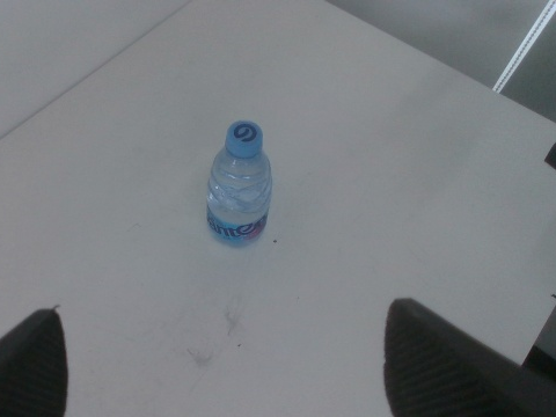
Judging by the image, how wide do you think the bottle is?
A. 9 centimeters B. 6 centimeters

B

